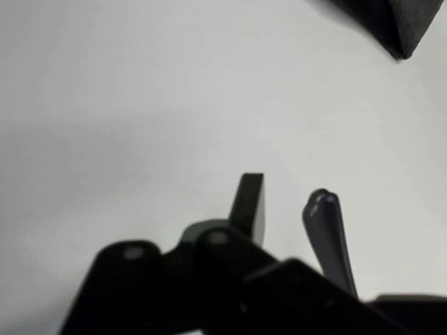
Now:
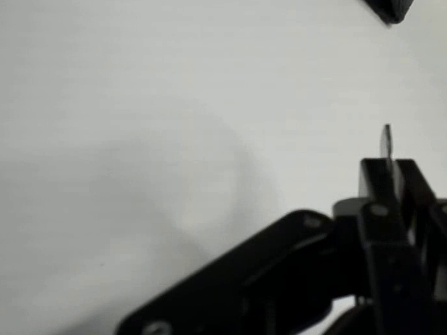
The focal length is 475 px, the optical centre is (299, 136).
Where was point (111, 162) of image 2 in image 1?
[136, 192]
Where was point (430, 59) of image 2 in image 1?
[439, 91]
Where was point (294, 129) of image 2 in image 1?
[299, 160]
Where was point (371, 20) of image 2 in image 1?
[380, 55]
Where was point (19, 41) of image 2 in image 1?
[66, 91]
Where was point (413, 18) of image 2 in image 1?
[423, 51]
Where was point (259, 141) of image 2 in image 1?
[266, 173]
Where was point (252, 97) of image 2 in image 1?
[262, 132]
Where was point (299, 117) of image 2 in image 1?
[305, 150]
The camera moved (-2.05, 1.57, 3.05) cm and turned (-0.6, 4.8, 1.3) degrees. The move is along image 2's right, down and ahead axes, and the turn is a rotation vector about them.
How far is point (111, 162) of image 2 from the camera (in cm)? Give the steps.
Match in image 1: (136, 192)
Lens distortion: small
Corrected for the turn = (136, 192) rotated by (0.6, -4.8, -1.3) degrees = (92, 193)
Disparity in y = 193 - 162 = 31 px
Pixels from centre = 193 - 136 = 57 px
Depth = (focal length * move down - pixels from centre * move ahead) / disparity = (475 * 1.57 - 57 * 3.05) / 31 = (745.75 - 173.85) / 31 = 571.9 / 31 = 18.4 cm
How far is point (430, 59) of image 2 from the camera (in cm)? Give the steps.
Match in image 1: (439, 91)
Lens distortion: small
Corrected for the turn = (439, 91) rotated by (0.6, -4.8, -1.3) degrees = (396, 84)
Disparity in x = 396 - 430 = -34 px
Pixels from centre = 396 - 299 = 97 px
Depth = (focal length * move right - pixels from centre * move ahead) / disparity = (475 * (-2.05) - 97 * 3.05) / (-34) = (-973.75 - 295.85) / (-34) = -1269.6 / (-34) = 37.3 cm
